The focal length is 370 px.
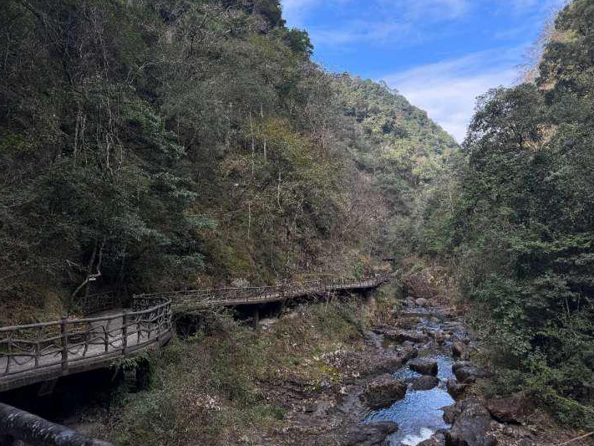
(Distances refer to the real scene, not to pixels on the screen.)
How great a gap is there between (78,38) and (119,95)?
2838mm

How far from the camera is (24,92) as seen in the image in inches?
541

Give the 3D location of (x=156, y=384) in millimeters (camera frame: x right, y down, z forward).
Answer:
(-4011, 4608, 10677)

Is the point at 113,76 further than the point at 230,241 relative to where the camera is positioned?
No

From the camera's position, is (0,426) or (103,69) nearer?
(0,426)

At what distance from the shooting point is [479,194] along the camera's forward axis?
2374 cm

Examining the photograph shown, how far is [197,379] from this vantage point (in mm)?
11639

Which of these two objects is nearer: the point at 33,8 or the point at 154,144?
the point at 33,8

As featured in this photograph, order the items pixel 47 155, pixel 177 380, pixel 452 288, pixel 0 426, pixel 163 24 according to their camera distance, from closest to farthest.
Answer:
pixel 0 426 → pixel 177 380 → pixel 47 155 → pixel 163 24 → pixel 452 288

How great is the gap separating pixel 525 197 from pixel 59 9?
23.0 m

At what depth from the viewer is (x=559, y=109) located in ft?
72.8

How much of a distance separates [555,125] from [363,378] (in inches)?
768

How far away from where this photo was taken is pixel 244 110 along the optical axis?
29647 millimetres

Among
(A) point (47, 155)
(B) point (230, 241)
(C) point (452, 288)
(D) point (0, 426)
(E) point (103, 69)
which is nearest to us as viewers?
(D) point (0, 426)

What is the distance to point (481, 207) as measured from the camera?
2308cm

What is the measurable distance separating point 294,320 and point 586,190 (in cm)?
1496

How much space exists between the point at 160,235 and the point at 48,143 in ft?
16.5

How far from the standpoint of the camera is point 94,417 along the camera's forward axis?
932 cm

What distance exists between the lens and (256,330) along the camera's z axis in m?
18.7

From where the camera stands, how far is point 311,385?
641 inches

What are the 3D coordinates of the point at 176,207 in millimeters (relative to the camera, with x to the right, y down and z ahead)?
(-5459, -718, 16963)

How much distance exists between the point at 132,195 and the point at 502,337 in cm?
1641

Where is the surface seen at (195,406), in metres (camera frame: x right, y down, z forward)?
(-2.82, 5.06, 10.33)
